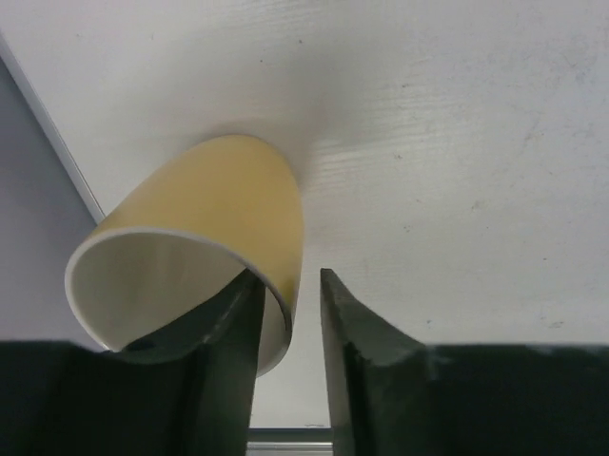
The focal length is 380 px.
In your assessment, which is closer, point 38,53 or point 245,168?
point 245,168

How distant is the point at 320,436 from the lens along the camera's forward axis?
14.94 inches

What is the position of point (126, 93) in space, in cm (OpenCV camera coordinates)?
(-9.1, -7.2, 19.2)

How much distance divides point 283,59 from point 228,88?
3.1 cm

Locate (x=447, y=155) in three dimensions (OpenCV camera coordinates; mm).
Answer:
(76, -40, 194)

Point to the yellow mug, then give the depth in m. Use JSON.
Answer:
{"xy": [224, 190], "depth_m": 0.132}

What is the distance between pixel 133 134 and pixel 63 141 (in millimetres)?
46

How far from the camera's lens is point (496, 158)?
192mm

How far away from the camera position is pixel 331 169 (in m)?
0.205

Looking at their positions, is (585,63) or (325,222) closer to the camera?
(585,63)

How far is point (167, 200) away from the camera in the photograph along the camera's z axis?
121 millimetres

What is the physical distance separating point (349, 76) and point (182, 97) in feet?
0.279

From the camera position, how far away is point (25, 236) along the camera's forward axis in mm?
232

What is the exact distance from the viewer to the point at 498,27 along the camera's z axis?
158 millimetres

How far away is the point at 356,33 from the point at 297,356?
9.35 inches

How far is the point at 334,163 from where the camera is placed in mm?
203

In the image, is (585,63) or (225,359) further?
(585,63)

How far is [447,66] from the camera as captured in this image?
16.9 centimetres
